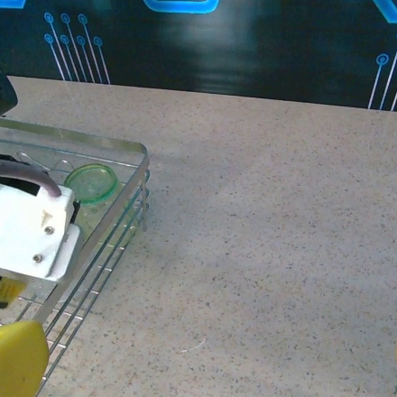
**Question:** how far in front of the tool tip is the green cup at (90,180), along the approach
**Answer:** 273 mm.

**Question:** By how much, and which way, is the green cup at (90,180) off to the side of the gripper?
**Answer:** Left: 133 mm.

